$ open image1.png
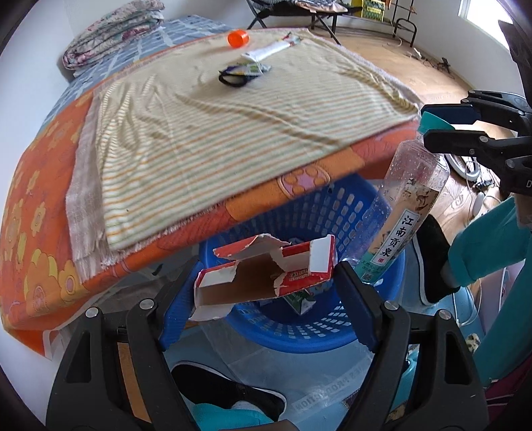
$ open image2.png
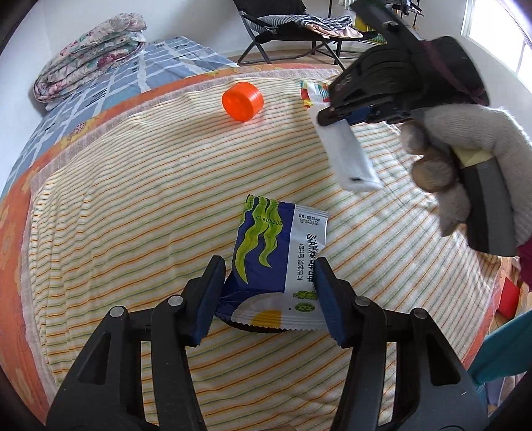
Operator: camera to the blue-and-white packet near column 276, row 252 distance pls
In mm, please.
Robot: About 125 mm.
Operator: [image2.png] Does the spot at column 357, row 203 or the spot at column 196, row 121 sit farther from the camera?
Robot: Looks like the spot at column 196, row 121.
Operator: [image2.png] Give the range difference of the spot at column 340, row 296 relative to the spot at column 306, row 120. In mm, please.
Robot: My estimate is -153 mm.
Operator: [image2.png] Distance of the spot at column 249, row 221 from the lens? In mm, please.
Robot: The depth is 147 mm.
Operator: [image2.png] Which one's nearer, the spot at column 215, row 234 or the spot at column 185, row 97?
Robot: The spot at column 215, row 234.
